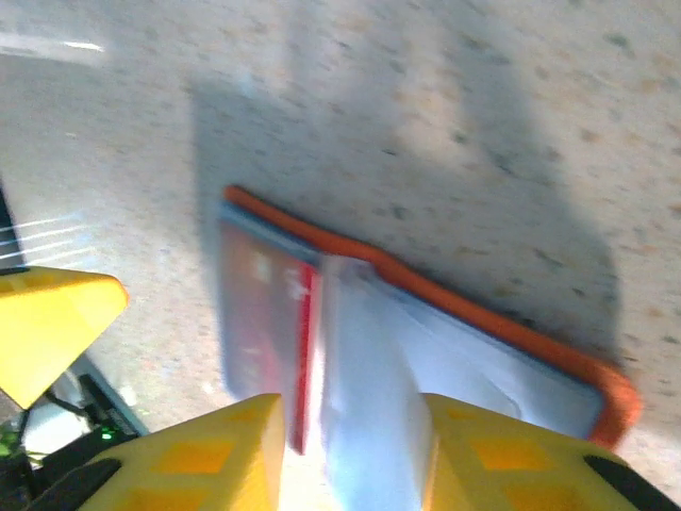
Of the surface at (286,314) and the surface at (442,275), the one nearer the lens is the surface at (442,275).
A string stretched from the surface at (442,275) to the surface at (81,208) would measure 11 inches.
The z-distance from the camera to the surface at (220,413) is 3 inches.
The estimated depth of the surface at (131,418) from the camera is 15 inches.
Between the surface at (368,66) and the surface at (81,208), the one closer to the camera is the surface at (368,66).
